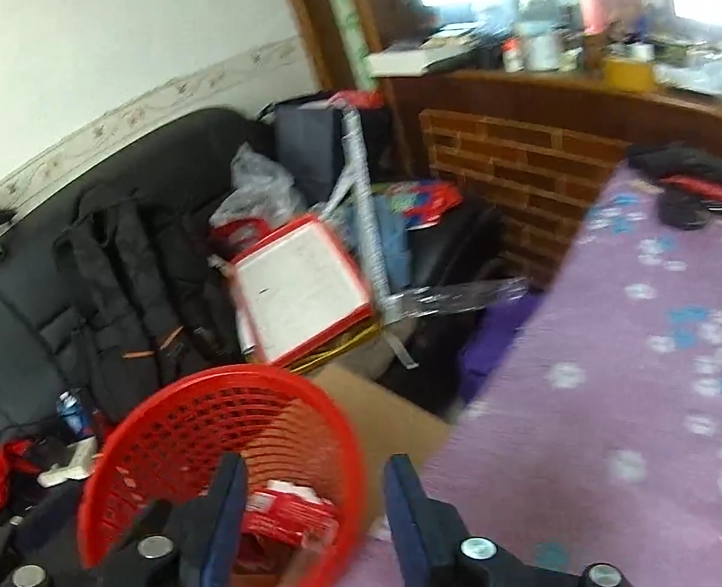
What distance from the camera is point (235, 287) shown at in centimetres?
86.8

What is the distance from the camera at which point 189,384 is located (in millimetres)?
310

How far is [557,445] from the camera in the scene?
0.251 m

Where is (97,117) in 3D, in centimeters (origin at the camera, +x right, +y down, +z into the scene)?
(-73.8, -54.3, 102.2)

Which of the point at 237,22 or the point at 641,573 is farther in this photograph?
the point at 237,22

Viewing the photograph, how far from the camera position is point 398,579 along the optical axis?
20.3cm

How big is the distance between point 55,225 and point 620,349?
111.8cm

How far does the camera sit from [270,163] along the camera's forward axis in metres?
0.989

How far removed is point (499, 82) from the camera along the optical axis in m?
0.842

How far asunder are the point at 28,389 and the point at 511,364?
1.002m

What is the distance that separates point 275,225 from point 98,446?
0.624 metres

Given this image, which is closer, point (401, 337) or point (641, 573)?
point (641, 573)

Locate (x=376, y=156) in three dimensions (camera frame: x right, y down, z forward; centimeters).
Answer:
(4.7, -37.6, 115.3)

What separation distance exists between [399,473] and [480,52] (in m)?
1.000

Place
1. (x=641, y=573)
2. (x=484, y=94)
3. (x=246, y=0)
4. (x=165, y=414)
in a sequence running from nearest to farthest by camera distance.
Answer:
1. (x=641, y=573)
2. (x=165, y=414)
3. (x=484, y=94)
4. (x=246, y=0)

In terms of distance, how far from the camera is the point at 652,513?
0.638 feet

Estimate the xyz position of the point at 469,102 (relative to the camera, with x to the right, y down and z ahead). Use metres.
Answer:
(0.264, -0.456, 0.941)

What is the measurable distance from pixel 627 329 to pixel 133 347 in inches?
30.78

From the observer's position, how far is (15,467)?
0.703m

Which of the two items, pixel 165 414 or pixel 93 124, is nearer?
pixel 165 414

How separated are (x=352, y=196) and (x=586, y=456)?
0.820 m

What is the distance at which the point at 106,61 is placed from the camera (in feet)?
3.237

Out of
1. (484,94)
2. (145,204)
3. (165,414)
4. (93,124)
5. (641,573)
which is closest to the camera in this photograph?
(641,573)
